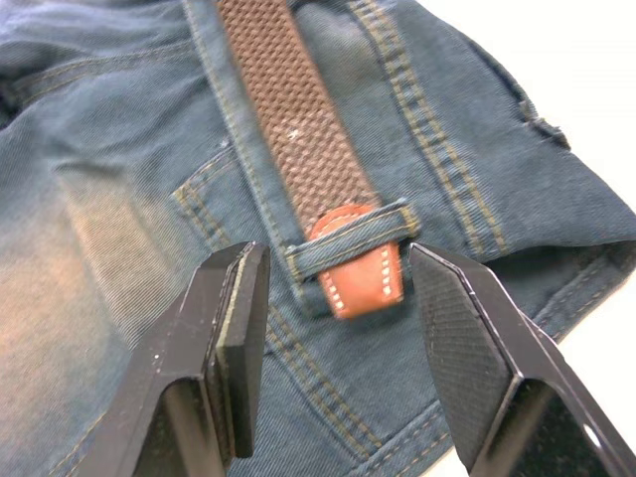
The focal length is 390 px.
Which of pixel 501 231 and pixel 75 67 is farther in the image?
pixel 75 67

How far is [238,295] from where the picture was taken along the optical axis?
73 mm

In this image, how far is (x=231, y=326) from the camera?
0.064 meters

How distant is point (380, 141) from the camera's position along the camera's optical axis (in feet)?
0.452

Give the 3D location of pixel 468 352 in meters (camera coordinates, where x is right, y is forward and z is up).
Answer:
(0.028, 0.072, -0.021)

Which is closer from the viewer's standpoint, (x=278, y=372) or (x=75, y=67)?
(x=278, y=372)

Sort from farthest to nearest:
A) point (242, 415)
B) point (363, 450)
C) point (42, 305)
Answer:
point (42, 305), point (363, 450), point (242, 415)

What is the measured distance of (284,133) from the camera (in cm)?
14.0

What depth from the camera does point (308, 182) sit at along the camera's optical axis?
0.434ft

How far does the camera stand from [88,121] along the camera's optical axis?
166mm

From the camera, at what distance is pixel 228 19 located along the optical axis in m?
0.160

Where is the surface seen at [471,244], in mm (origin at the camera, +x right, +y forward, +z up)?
(45, 114, -2)

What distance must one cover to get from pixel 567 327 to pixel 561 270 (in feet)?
0.057

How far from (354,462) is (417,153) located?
97mm

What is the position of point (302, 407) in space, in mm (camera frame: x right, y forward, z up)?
(-4, 117, -51)

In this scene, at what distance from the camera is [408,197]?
0.410 ft

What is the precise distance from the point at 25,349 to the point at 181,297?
0.388ft

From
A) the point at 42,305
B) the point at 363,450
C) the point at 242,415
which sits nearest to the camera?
the point at 242,415

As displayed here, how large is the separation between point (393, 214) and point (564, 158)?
0.186ft

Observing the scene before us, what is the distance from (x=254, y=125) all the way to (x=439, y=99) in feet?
0.219

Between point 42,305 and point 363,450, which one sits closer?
point 363,450

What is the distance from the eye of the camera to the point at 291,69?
146 millimetres

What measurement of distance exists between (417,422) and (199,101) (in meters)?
0.143
